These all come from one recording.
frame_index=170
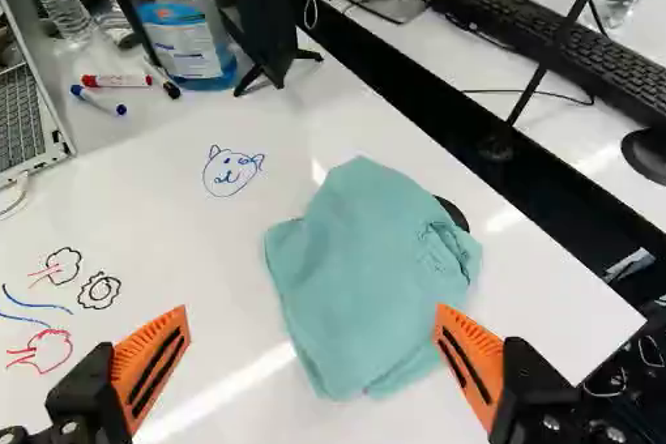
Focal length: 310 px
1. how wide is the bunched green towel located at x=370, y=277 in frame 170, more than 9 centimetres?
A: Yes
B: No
A
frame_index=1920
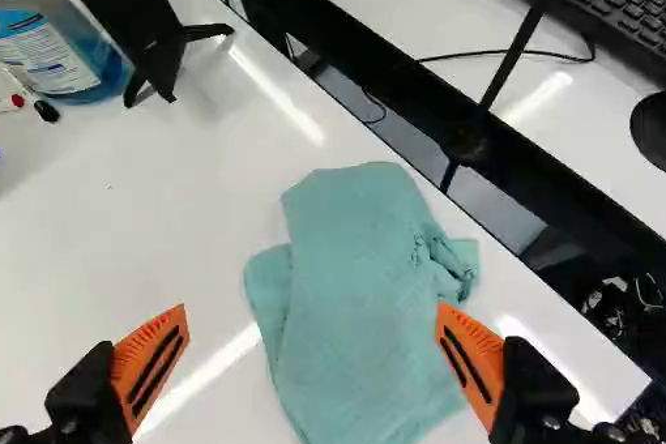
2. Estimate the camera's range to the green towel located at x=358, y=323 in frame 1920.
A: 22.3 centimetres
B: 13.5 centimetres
A
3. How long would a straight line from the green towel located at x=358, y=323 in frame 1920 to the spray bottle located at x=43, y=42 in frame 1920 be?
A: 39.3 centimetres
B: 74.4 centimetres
A
